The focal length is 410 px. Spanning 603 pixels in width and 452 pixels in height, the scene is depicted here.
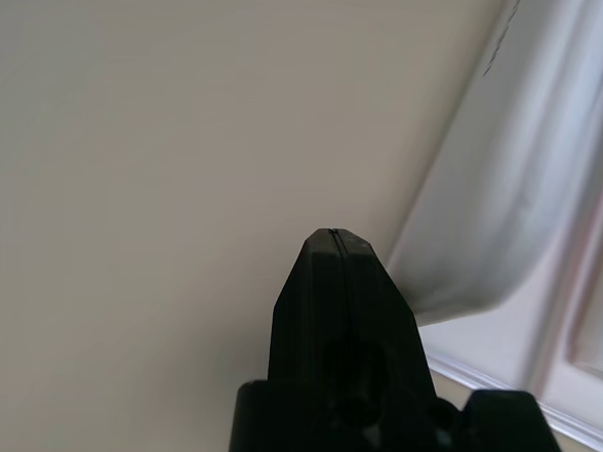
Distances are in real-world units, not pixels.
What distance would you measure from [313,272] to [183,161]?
0.446ft

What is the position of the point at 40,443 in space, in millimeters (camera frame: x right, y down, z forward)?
(-103, 86, 158)

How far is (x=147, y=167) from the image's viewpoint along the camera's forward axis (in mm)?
204

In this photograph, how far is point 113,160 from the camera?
212 mm

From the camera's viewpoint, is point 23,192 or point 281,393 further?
point 23,192

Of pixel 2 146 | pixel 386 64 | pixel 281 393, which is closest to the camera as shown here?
pixel 281 393

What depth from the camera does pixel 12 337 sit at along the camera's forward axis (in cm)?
18.1

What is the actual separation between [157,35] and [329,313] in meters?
0.235

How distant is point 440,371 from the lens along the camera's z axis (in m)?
0.137

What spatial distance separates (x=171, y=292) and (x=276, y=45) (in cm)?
14.0

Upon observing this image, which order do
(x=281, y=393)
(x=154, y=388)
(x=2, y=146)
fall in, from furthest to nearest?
1. (x=2, y=146)
2. (x=154, y=388)
3. (x=281, y=393)

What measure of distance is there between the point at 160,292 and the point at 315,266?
0.108m

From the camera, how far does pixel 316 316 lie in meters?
0.076

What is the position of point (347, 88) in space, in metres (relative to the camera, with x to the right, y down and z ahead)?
(0.022, -0.066, 0.195)

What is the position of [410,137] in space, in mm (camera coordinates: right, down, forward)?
(47, -38, 173)

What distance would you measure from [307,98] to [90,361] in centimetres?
15.2

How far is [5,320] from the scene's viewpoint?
0.185 metres

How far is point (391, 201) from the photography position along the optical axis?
0.536ft

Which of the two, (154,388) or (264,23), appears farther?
(264,23)

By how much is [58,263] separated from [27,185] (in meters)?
0.060

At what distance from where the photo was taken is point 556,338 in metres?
0.133

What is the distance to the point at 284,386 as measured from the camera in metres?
0.062

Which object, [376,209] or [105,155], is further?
[105,155]
